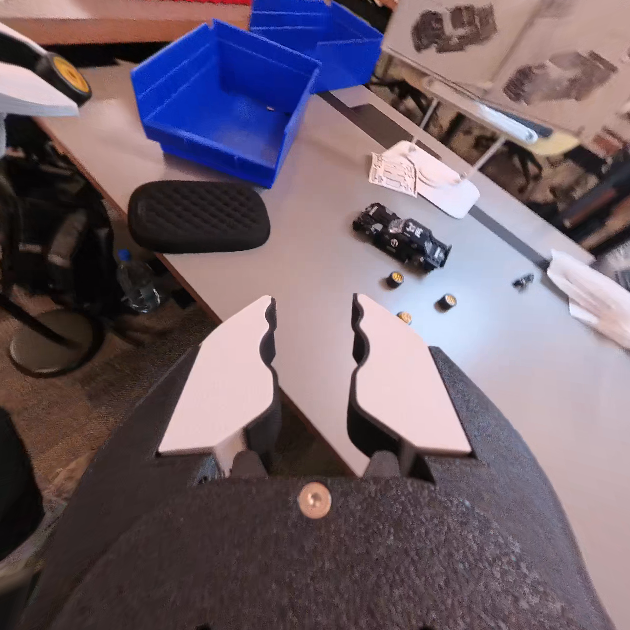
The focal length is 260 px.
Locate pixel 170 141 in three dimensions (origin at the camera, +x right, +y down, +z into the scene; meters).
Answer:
(-0.220, -0.265, 0.403)

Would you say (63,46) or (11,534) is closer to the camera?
(11,534)

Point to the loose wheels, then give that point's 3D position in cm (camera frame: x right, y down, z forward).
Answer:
(395, 279), at (12.4, -5.4, 40.6)

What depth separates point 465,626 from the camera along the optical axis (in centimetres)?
3.7

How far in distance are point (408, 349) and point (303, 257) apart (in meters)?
0.330

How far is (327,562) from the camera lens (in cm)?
4.2

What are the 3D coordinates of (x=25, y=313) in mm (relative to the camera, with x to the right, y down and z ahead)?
(-811, -3, 739)

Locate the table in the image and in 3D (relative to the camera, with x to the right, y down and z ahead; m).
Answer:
(511, 392), at (0.281, 0.110, 0.378)

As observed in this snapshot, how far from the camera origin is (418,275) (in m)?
0.445

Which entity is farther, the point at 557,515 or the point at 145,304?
the point at 145,304

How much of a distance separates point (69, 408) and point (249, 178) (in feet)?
3.005

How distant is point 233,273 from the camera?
0.358 m

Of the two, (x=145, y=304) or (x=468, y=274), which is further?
(x=145, y=304)

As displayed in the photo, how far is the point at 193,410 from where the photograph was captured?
0.232 ft

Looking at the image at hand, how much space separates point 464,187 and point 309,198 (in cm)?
39.8

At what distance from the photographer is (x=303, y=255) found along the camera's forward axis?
404 millimetres

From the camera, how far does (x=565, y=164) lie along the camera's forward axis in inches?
110.22

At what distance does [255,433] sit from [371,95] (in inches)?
37.54

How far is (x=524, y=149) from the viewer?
2234mm
